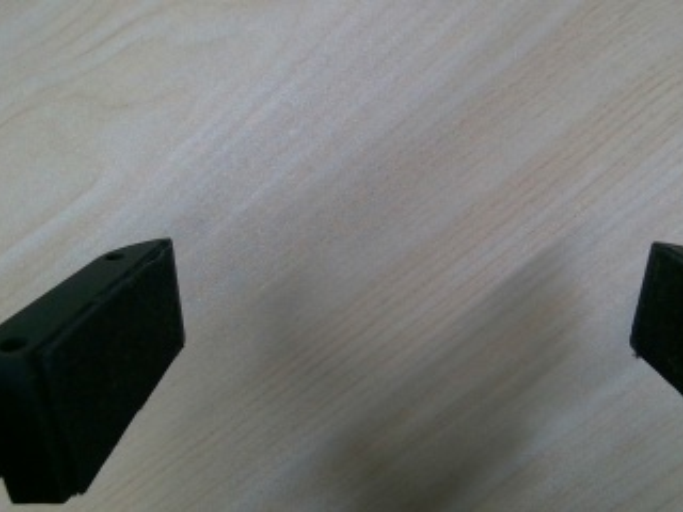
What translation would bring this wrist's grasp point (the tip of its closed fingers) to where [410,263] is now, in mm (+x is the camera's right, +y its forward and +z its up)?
(0, 9, 0)

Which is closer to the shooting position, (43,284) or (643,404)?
(643,404)

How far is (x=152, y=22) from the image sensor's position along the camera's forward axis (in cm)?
13.2

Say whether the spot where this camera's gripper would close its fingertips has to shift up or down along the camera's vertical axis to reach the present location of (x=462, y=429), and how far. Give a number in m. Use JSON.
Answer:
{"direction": "down", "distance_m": 0.042}

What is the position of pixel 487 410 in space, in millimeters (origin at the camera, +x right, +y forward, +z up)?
(37, 116, -40)

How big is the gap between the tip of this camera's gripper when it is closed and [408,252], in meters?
0.010

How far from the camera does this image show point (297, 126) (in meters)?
0.126

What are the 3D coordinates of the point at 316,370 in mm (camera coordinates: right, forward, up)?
(-6, 121, -30)

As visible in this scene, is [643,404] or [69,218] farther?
[69,218]

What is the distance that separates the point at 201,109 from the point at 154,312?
66 mm

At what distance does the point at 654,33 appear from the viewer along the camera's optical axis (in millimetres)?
115

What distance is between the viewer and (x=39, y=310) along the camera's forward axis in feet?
0.224

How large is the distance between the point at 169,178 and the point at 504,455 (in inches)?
4.50

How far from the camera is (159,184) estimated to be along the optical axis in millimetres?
129

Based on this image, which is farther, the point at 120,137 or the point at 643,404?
the point at 120,137

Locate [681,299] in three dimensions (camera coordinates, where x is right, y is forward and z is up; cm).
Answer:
(5.6, 7.1, -0.7)

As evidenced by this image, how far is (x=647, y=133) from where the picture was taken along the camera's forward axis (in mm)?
114

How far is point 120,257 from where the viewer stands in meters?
0.086

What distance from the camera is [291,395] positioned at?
0.122 meters

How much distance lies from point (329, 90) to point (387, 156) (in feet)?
0.079

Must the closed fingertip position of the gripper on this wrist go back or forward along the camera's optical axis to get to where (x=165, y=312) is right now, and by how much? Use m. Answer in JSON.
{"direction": "back", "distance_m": 0.021}

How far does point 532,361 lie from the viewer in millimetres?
115

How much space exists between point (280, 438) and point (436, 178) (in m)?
0.079

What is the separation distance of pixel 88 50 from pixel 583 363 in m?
0.158

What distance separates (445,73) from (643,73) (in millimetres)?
52
